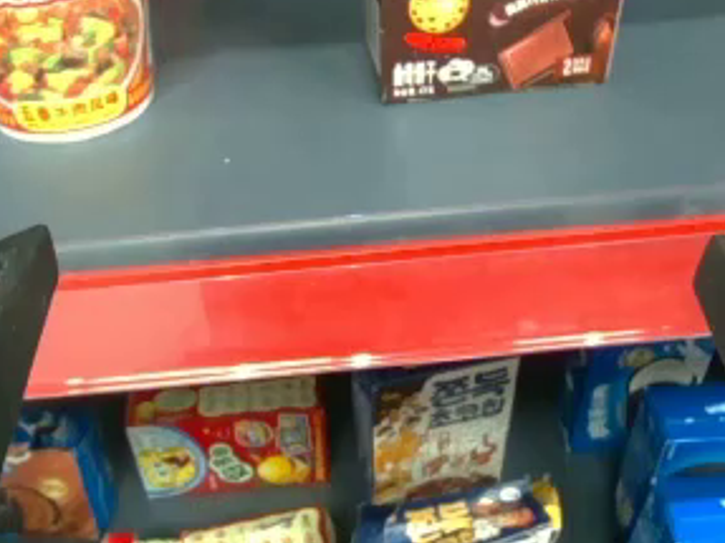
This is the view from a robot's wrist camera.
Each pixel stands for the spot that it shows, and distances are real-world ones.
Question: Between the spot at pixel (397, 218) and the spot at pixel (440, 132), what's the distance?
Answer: 5.4 cm

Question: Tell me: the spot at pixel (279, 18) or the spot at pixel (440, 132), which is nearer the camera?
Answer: The spot at pixel (440, 132)

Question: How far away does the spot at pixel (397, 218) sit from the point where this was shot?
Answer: 27.6 cm

